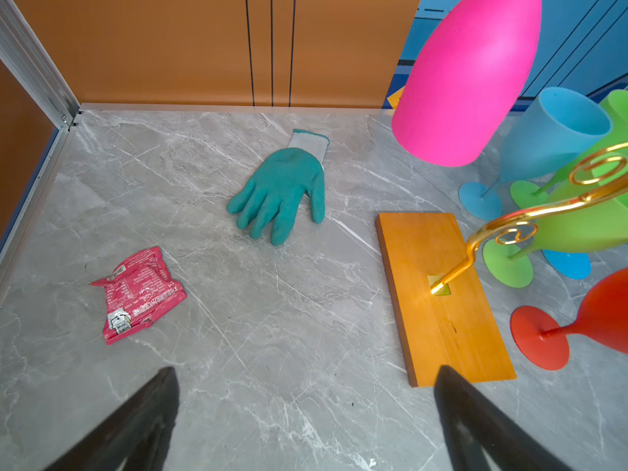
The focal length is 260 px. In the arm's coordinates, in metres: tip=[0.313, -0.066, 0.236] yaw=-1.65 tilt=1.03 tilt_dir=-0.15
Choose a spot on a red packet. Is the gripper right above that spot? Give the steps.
Red packet: pixel (142, 293)
Where the gripper would land: (282, 401)
Error right in the image ≈ -0.166 m
Error up in the image ≈ 0.102 m
Image right, in the arm's axes = (cos(yaw), sin(yaw)) = (cos(-1.65), sin(-1.65)) = (-0.079, -0.997)
Image up, in the arm's axes = (-sin(yaw), cos(yaw)) = (0.997, -0.079)
Move = error right · image right + error up · image up = -0.166 · (-0.079, -0.997) + 0.102 · (0.997, -0.079) = (0.115, 0.157) m
Goal = tip + move = (0.313, -0.066) + (0.115, 0.157) = (0.428, 0.091) m
Length of the move = √(0.115² + 0.157²) = 0.195 m
Lined up (within 0.02 m)? 0.195 ≥ 0.02, so no
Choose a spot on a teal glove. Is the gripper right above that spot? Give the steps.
Teal glove: pixel (289, 175)
Where the gripper would land: (282, 401)
Error right in the image ≈ -0.001 m
Error up in the image ≈ 0.277 m
Image right, in the arm's axes = (cos(yaw), sin(yaw)) = (cos(-1.65), sin(-1.65)) = (-0.079, -0.997)
Image up, in the arm's axes = (-sin(yaw), cos(yaw)) = (0.997, -0.079)
Move = error right · image right + error up · image up = -0.001 · (-0.079, -0.997) + 0.277 · (0.997, -0.079) = (0.276, -0.021) m
Goal = tip + move = (0.313, -0.066) + (0.276, -0.021) = (0.589, -0.087) m
Length of the move = √(0.276² + (-0.021)²) = 0.277 m
Lined up (within 0.02 m)? 0.277 ≥ 0.02, so no
